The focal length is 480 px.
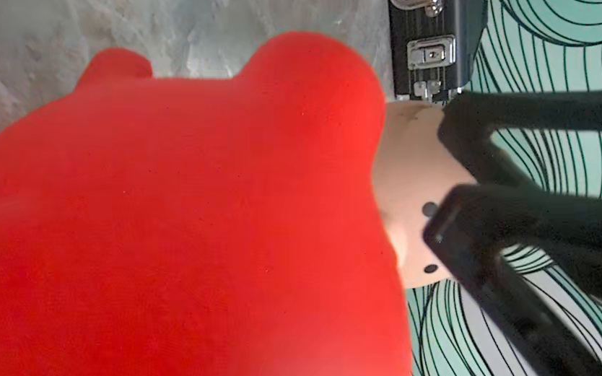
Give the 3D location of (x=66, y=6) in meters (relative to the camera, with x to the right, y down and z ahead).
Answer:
(-0.072, -0.054, 0.144)

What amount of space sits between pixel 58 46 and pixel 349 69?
92 millimetres

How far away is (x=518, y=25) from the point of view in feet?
2.411

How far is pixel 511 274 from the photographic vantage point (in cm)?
13.0

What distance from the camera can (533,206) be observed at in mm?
127

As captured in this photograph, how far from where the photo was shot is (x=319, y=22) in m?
0.362

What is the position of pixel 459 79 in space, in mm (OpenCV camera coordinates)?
(140, -95, 555)

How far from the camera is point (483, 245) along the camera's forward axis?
129mm

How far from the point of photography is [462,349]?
0.748m

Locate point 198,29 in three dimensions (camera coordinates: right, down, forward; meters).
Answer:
(-0.046, -0.065, 0.216)

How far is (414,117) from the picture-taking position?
0.324 m

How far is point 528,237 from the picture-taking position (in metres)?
0.127

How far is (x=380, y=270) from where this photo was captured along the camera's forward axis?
0.089m
